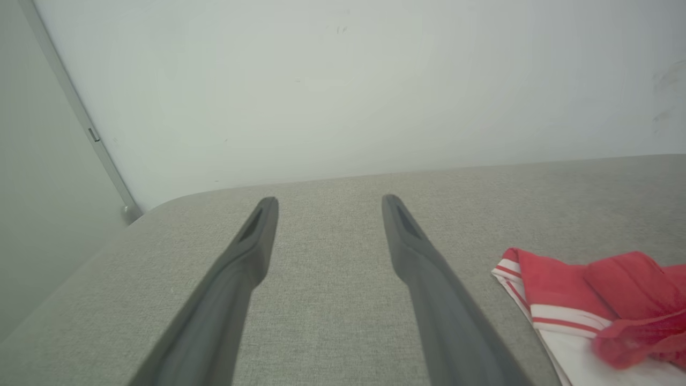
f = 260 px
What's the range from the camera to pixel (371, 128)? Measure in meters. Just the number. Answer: 0.641
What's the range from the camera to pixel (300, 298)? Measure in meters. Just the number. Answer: 0.251
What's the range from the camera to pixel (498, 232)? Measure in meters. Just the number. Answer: 0.299
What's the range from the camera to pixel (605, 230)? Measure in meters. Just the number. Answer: 0.282
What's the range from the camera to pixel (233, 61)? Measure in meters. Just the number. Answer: 0.591
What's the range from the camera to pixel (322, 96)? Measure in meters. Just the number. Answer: 0.615
